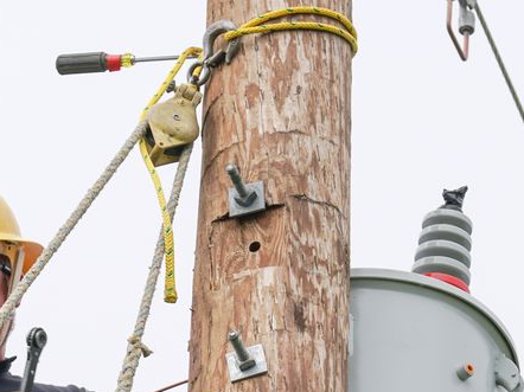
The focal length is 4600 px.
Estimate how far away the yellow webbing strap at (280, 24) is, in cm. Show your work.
Edges: (220, 35), (358, 46)
Actual size across the view ≈ 28.0 cm
Size in pixels = sqrt((358 - 220)^2 + (46 - 35)^2) = 138 px
Distance from the camera = focal length * actual size / size in pixels = 4600 * 28.0 / 138 = 933.3 cm
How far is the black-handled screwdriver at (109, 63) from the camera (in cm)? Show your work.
Edges: (55, 66), (178, 56)
Actual size across the view ≈ 27.6 cm
Size in pixels = sqrt((178 - 55)^2 + (66 - 56)^2) = 123 px
Distance from the camera = focal length * actual size / size in pixels = 4600 * 27.6 / 123 = 1032.2 cm
